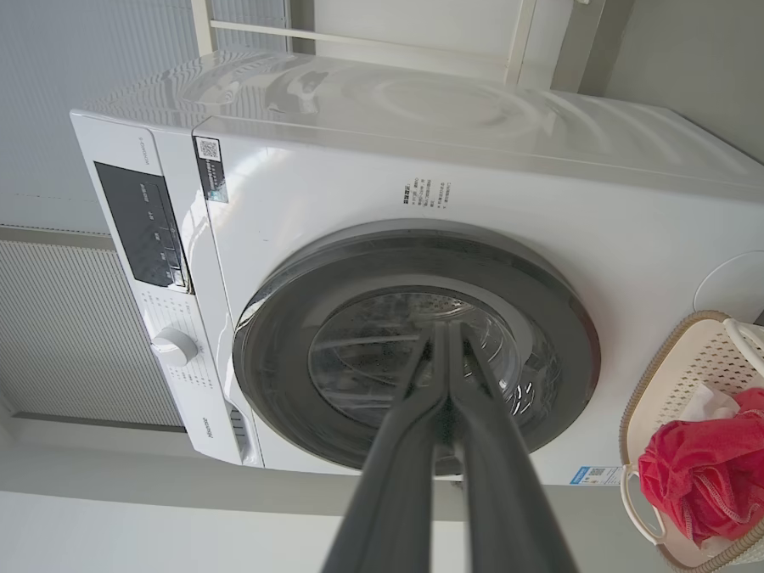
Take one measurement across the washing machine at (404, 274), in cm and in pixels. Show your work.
Physical size ≈ 79.8 cm
Opposite edges: (115, 241), (757, 316)
Size in the image = √((757 − 115)² + (316 − 241)²) = 646 px
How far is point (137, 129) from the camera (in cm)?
40.8
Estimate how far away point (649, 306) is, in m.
0.53
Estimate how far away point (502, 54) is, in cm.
127.0
